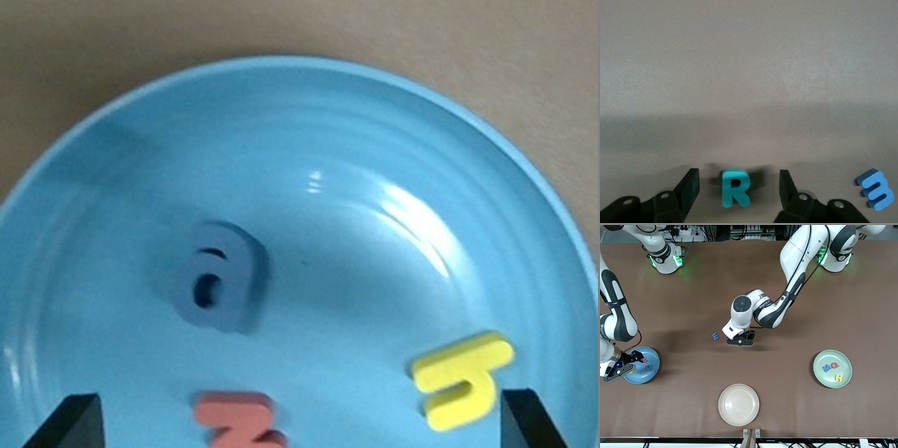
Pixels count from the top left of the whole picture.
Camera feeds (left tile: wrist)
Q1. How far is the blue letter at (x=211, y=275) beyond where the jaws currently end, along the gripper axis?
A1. 0.050 metres

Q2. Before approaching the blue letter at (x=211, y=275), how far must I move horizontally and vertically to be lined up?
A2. 0.032 metres to the left / 0.017 metres up

